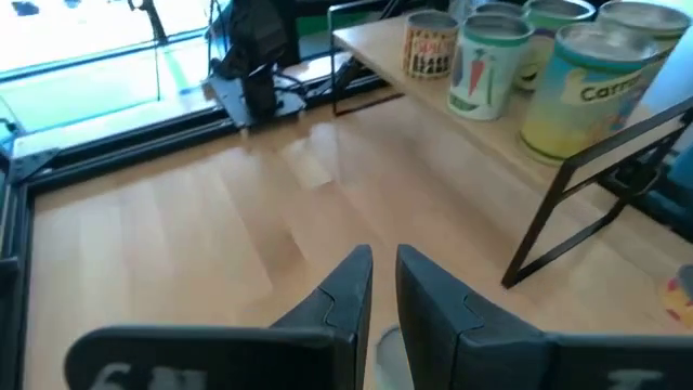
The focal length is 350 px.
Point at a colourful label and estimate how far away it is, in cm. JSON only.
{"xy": [580, 93], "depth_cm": 26.7}
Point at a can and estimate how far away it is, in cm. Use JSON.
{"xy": [494, 39], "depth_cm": 30.7}
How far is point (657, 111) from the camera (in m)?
0.364
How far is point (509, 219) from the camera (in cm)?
46.4
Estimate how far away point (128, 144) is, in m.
0.586
